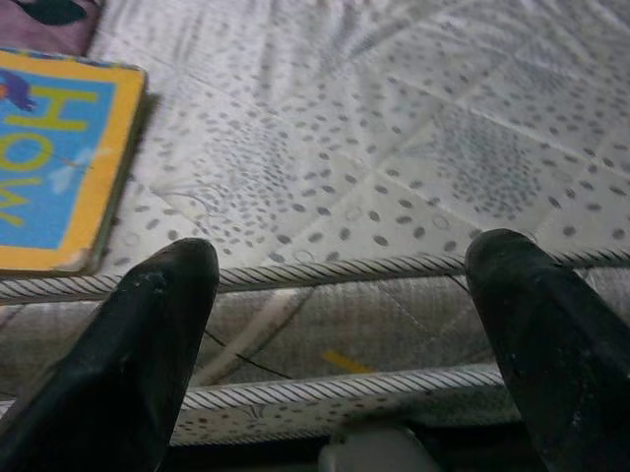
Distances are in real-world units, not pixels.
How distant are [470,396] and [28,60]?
369 millimetres

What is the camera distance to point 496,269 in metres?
0.09

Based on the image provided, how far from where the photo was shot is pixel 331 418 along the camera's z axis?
288mm

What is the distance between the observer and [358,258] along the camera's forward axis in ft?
0.69

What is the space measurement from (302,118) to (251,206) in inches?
3.53

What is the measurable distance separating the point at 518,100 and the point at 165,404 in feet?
1.05

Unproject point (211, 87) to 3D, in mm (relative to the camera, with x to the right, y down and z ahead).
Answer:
(-84, -116, 314)

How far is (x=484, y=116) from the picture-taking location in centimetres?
28.9

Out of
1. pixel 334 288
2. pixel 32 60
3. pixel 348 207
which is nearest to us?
pixel 334 288

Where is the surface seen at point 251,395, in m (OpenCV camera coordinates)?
(-0.037, 0.088, 0.219)

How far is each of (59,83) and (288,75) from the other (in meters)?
0.16

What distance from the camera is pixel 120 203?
0.24 meters

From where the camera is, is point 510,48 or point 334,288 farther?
point 510,48

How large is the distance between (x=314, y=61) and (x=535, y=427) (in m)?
0.33

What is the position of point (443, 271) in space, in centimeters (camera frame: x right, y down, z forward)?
(6.5, 1.9, 20.8)

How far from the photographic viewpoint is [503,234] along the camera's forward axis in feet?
0.31

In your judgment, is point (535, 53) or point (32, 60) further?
point (535, 53)

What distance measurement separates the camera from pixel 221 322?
0.20 meters

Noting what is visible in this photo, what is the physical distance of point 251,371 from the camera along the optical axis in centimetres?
21.4

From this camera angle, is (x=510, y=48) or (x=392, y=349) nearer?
(x=392, y=349)

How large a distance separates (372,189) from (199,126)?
0.13 metres

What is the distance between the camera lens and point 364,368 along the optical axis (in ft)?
0.72

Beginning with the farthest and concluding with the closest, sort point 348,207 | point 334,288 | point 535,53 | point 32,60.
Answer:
point 535,53, point 32,60, point 348,207, point 334,288
